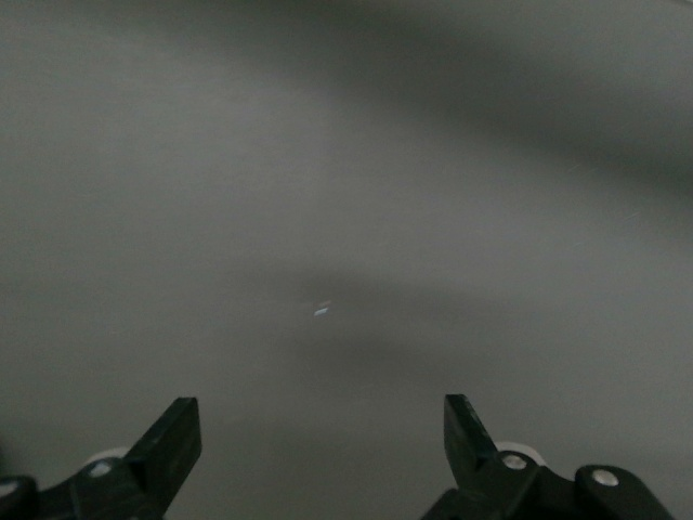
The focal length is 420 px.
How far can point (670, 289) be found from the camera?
55.9cm

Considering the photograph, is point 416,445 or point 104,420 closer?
point 104,420

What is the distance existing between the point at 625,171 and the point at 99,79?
59.8cm

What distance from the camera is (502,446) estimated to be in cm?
56.3

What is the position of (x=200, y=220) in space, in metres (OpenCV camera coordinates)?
(-0.160, -0.047, 0.447)

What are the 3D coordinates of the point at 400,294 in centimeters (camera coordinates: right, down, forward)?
(5.9, 3.5, 50.0)

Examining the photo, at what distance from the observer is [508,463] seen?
10.5 centimetres

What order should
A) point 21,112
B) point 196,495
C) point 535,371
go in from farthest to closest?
point 535,371
point 196,495
point 21,112

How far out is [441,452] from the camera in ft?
1.820

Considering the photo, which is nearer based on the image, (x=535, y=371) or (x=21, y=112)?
(x=21, y=112)

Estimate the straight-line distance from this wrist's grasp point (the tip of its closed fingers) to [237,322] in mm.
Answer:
333

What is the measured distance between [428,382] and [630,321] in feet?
0.950

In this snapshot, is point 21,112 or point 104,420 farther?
point 104,420

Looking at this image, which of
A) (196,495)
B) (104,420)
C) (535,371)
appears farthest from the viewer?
(535,371)

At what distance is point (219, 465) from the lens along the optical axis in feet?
1.666

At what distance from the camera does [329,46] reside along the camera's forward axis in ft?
1.417

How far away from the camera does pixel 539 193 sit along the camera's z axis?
0.501 m

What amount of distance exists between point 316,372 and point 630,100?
1.627 feet

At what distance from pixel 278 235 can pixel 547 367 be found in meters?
0.391

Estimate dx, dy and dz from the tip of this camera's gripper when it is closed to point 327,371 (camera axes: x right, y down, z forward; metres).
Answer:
(-0.017, 0.066, 0.341)

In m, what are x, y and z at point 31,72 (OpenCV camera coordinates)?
(-0.302, -0.182, 0.395)

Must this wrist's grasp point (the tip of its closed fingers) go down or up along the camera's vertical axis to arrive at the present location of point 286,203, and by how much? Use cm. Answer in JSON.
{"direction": "up", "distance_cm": 12.9}

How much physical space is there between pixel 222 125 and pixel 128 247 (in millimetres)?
163

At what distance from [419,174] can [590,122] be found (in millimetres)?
218

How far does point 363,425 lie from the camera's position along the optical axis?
1.732 feet

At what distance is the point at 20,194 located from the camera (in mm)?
414

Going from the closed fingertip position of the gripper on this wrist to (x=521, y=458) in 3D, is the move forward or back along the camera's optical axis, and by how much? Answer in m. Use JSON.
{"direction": "back", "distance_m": 0.059}
